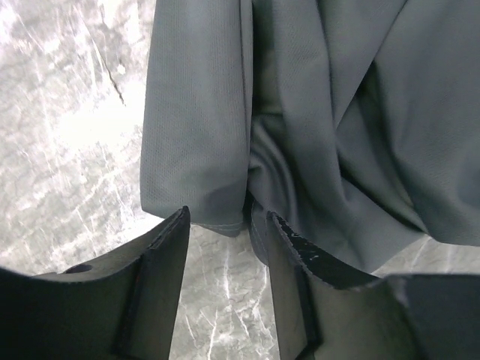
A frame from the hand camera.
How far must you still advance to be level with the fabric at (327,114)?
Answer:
3.7 cm.
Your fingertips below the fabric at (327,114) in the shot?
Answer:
Yes.
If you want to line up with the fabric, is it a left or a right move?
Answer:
Right.
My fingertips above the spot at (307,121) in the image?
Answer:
No.
